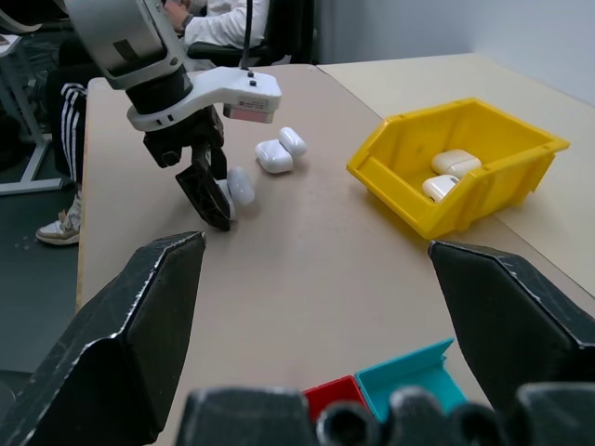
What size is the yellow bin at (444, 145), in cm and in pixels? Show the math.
True size ≈ 13.8 cm
Opposite edges: (408, 113), (512, 204)
Size in pixels = √((512 − 408)² + (204 − 113)²) = 138 px
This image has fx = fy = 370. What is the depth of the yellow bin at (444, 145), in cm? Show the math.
Distance from the camera = focal length × true size / size in pixels = 370 × 13.8 / 138 = 37.0 cm
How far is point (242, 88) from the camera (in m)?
0.28
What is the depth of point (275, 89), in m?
0.29
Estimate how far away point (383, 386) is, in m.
0.23
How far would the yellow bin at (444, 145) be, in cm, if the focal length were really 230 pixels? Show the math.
Distance from the camera = focal length × true size / size in pixels = 230 × 13.8 / 138 = 23.0 cm
